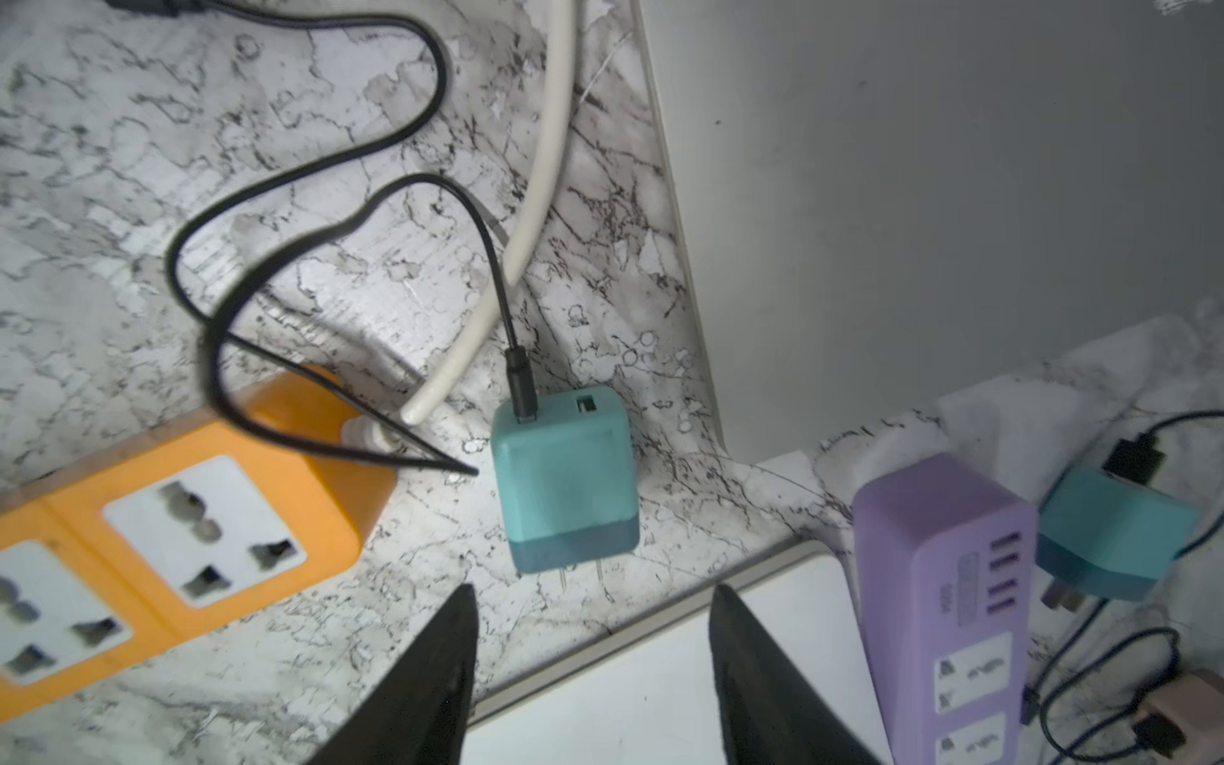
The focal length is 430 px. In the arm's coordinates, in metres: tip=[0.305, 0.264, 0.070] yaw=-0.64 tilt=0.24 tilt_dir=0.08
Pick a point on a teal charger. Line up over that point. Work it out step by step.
Teal charger: at (563, 458)
Spot straight below the gripper: (580, 521)
Offset right in the picture: about -0.004 m
Offset up in the picture: about 0.019 m
Picture right, in the arm's axes = (cos(yaw), sin(yaw)) = (cos(-0.64), sin(-0.64)) = (0.802, -0.597)
Picture up, in the arm's axes = (-sin(yaw), cos(yaw)) = (0.597, 0.802)
Move = offset right * picture right + offset up * picture up = -0.004 * (0.802, -0.597) + 0.019 * (0.597, 0.802) = (0.008, 0.018) m
Goal = tip + move = (0.305, 0.264) + (0.008, 0.018) = (0.313, 0.282) m
Length of the move = sqrt(0.008^2 + 0.018^2) = 0.01970 m
Lined up to begin with (within 0.02 m)? 0.01970 < 0.02, so yes
